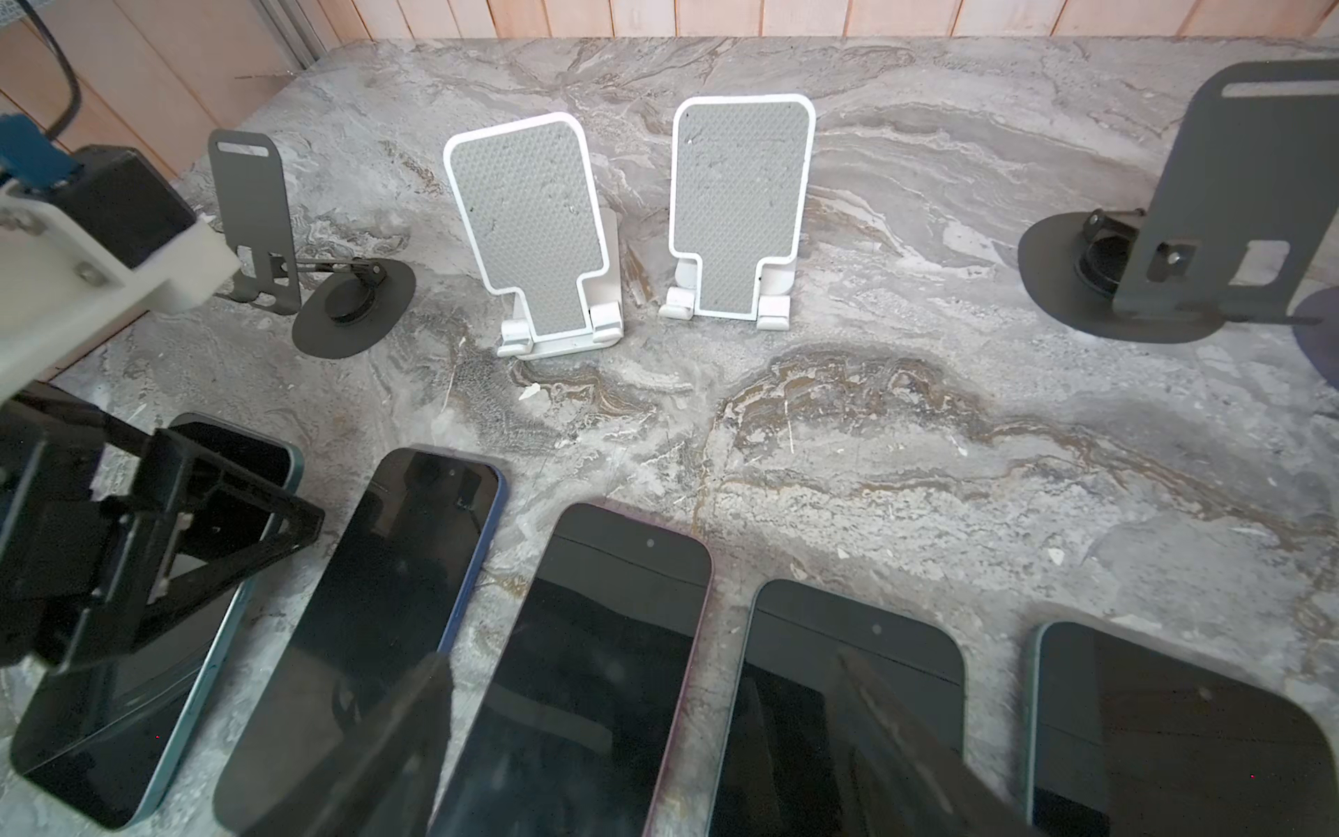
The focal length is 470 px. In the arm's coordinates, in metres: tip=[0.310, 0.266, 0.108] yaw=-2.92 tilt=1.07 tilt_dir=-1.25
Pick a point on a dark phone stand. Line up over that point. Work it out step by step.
Dark phone stand: at (253, 210)
Spot straight below the gripper: (677, 704)
Gap right in the picture ≈ -0.203 m
Gap up in the picture ≈ 0.210 m
Picture right, in the arm's axes = (cos(yaw), sin(yaw)) = (cos(-2.92), sin(-2.92)) = (-0.976, -0.220)
Picture up, in the arm's axes = (-sin(yaw), cos(yaw)) = (0.220, -0.976)
Move = gap right × picture right + gap up × picture up = -0.203 × (-0.976, -0.220) + 0.210 × (0.220, -0.976) = (0.244, -0.160) m
Target = tip + move = (0.310, 0.266) + (0.244, -0.160) = (0.554, 0.106) m
Length of the move = √(0.244² + (-0.160)²) = 0.292 m
Lined up already (within 0.02 m)? 0.292 ≥ 0.02, so no
